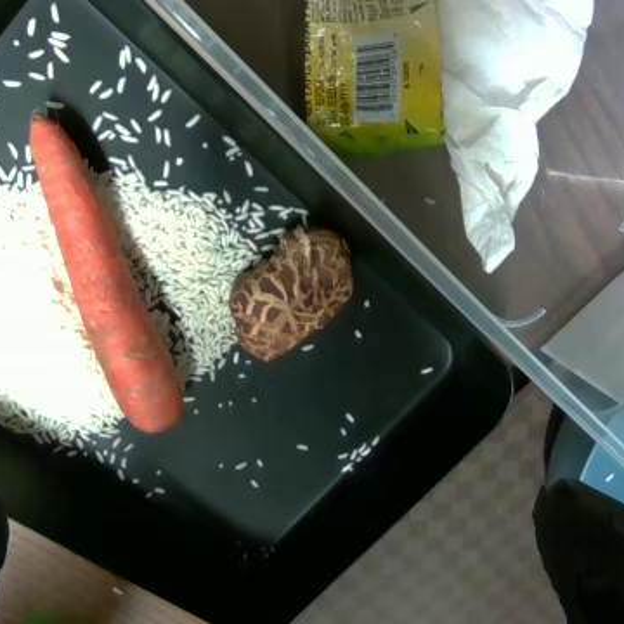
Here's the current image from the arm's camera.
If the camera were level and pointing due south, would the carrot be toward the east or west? East
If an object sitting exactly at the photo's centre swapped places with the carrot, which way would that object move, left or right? Left
